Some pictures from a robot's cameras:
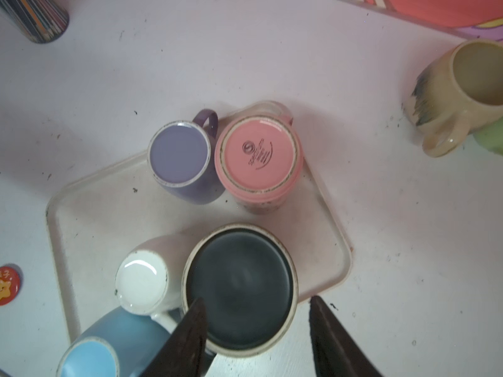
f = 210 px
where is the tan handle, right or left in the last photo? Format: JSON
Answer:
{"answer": "right"}
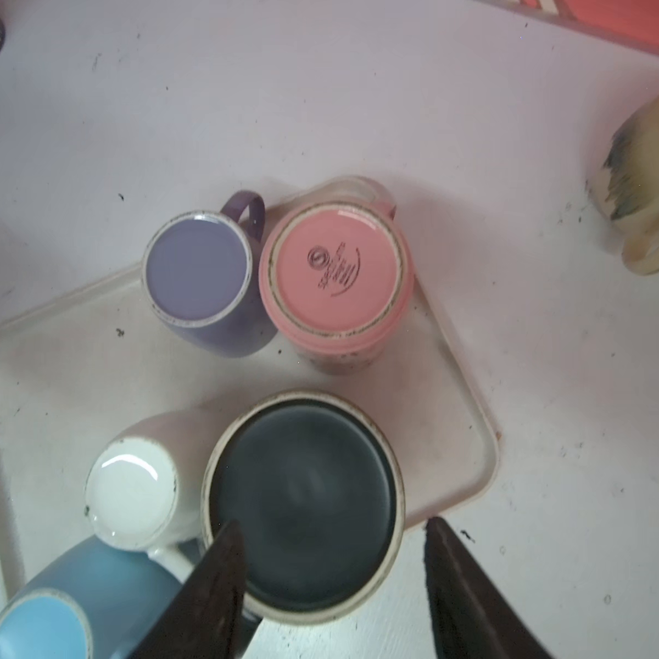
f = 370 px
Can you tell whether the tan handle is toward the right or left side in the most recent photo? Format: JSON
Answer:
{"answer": "right"}
